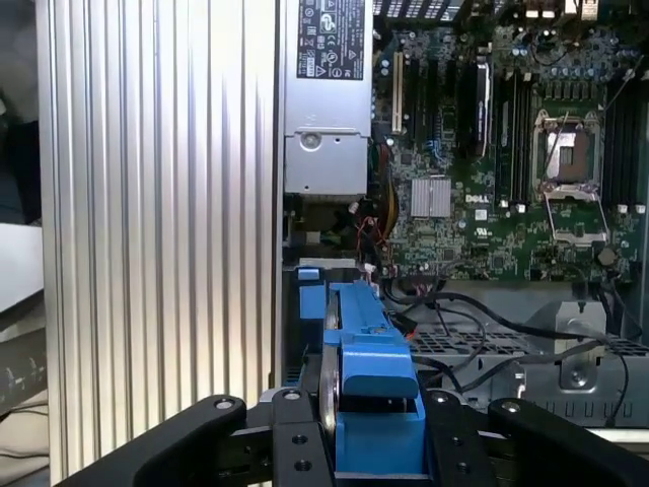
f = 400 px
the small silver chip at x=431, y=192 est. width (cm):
4.4
